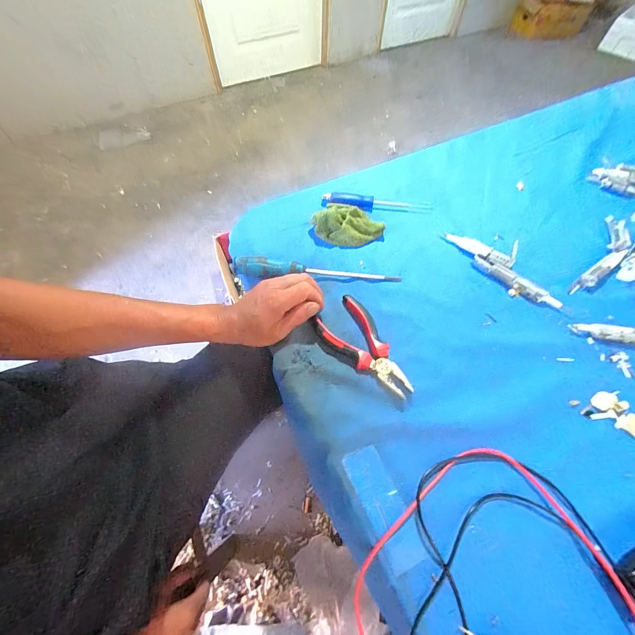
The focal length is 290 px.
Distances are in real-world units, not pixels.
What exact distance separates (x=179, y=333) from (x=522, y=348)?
45.4 centimetres

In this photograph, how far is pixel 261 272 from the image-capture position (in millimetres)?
436

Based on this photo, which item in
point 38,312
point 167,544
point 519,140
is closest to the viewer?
point 38,312

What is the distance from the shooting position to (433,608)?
27.1cm

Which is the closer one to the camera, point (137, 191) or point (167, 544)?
point (167, 544)

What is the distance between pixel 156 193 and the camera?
4.611 feet

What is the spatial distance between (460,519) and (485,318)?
0.255 meters

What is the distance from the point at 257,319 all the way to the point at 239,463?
691mm

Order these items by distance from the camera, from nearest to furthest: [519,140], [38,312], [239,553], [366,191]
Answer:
[38,312] → [366,191] → [519,140] → [239,553]

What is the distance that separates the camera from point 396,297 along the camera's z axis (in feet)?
1.428

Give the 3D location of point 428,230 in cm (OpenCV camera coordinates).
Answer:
(19.1, -15.1, 50.5)

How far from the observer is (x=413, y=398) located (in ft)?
1.192

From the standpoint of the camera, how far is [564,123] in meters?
0.649

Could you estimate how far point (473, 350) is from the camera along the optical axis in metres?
0.397

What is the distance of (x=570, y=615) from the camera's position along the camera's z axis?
269 mm

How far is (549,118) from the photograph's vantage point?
65.4 cm

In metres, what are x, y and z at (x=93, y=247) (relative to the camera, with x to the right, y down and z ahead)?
(-1.001, -0.311, 1.310)

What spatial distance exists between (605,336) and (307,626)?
32.64 inches

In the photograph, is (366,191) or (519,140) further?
(519,140)

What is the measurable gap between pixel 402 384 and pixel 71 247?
5.155 feet

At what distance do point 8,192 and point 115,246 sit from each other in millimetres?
592

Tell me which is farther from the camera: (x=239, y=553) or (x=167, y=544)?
(x=239, y=553)

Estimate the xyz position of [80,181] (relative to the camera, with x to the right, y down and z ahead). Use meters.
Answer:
(-1.149, -0.661, 1.422)
